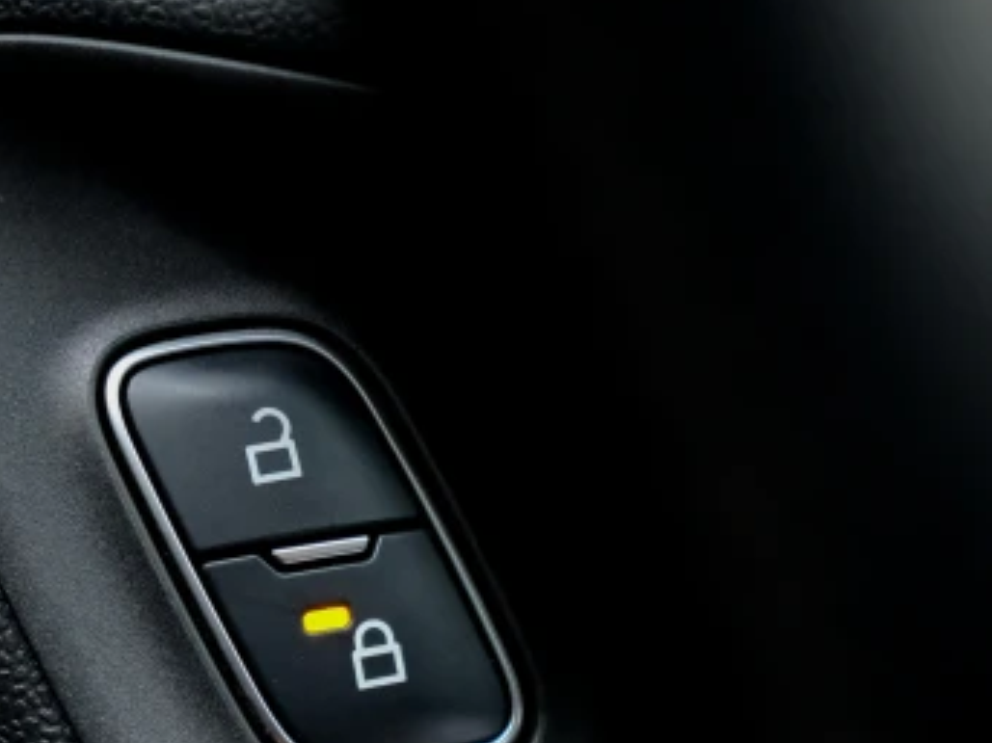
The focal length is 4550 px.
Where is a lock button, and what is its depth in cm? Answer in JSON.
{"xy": [368, 657], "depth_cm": 38.7}
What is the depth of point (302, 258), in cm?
39.3
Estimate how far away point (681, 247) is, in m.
0.260
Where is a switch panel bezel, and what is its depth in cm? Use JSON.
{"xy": [212, 611], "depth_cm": 38.3}
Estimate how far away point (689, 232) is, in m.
0.259
